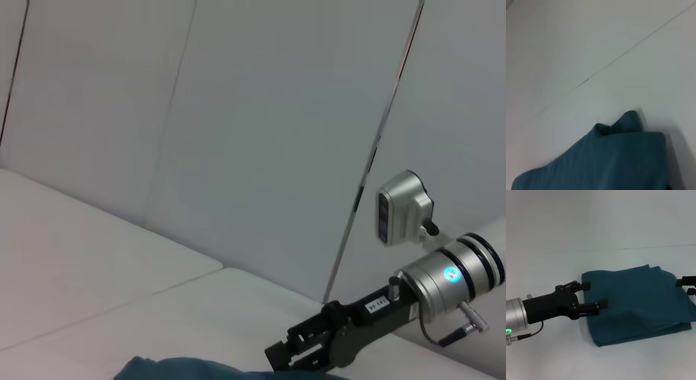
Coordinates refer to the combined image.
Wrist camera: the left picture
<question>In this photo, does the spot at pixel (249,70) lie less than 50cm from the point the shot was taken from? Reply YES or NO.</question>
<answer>NO.</answer>
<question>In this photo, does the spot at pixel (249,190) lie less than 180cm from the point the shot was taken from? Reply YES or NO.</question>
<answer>YES.</answer>
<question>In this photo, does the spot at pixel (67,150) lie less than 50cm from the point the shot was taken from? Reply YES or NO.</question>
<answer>NO.</answer>
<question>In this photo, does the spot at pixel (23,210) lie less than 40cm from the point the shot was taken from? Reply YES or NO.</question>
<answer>NO.</answer>
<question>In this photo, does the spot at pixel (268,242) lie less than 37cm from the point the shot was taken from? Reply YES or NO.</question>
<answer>NO.</answer>
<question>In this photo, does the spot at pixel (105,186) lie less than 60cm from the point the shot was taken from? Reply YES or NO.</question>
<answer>NO.</answer>
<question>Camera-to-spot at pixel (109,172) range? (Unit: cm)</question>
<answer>97.4cm.</answer>
